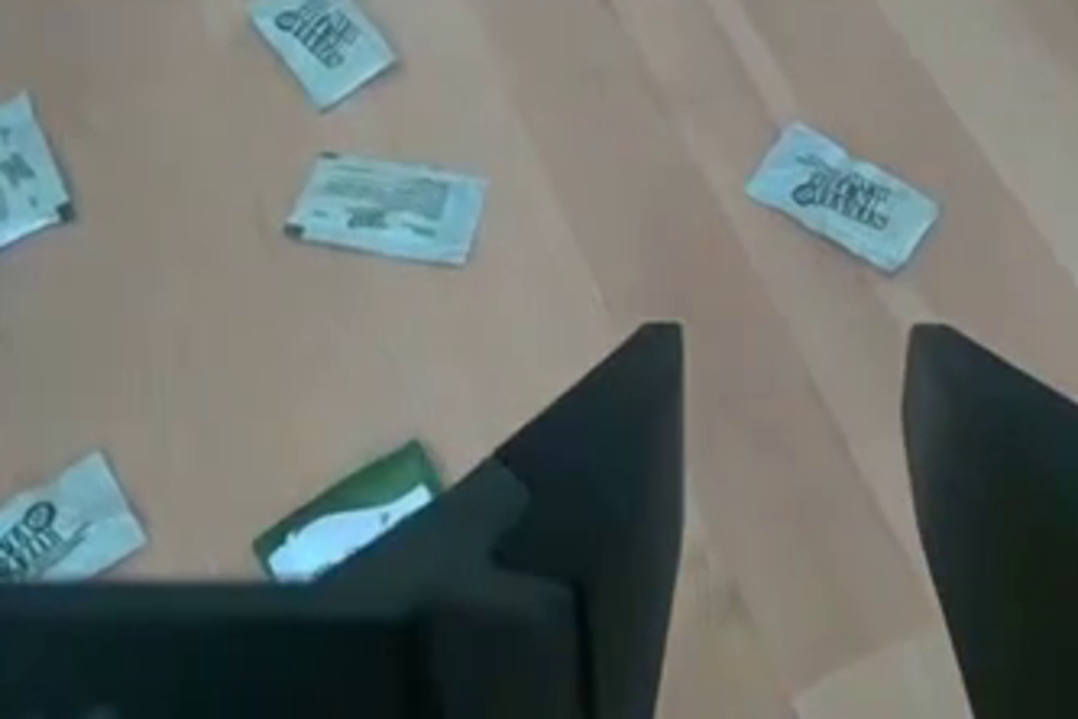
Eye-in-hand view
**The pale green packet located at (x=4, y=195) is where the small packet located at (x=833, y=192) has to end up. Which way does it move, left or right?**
left

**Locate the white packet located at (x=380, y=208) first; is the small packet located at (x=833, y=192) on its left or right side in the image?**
right

